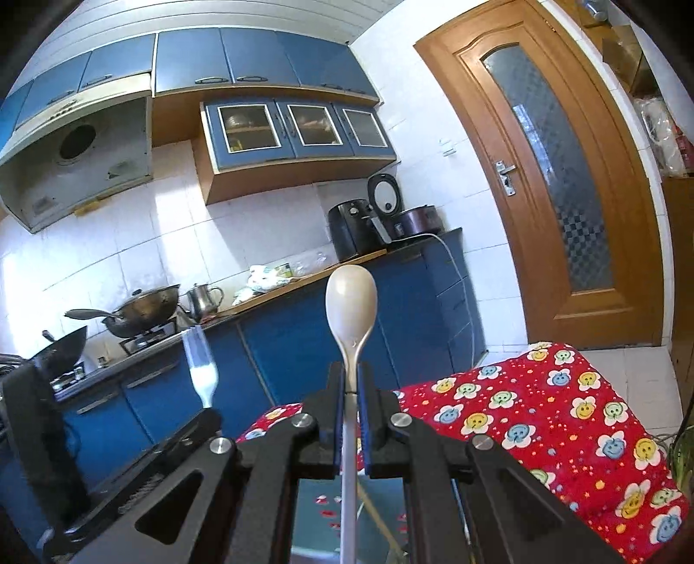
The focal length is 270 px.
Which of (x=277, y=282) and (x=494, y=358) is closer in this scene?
(x=277, y=282)

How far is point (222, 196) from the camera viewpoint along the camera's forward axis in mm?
1084

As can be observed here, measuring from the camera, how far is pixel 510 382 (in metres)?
0.31

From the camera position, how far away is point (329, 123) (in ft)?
3.88

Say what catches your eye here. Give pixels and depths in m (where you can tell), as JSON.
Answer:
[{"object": "fork", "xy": [201, 369]}, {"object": "white spoon", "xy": [351, 304], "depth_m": 0.136}]

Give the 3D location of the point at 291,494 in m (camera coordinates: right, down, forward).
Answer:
(-0.014, 0.049, 0.053)

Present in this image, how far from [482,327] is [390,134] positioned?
1341 millimetres

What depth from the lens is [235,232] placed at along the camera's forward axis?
46.46 inches

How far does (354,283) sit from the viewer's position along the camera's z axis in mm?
142

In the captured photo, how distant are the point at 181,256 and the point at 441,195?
139.8cm

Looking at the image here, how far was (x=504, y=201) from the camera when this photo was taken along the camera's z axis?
1.10 meters

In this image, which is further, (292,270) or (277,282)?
(292,270)

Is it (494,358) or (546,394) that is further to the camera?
(494,358)

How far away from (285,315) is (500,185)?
117.1 centimetres

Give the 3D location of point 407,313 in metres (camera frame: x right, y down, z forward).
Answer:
(0.245, 0.050, 1.079)

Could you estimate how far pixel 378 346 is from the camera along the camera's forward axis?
97.3 cm

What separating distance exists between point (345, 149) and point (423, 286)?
0.81 m

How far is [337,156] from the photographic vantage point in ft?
3.89
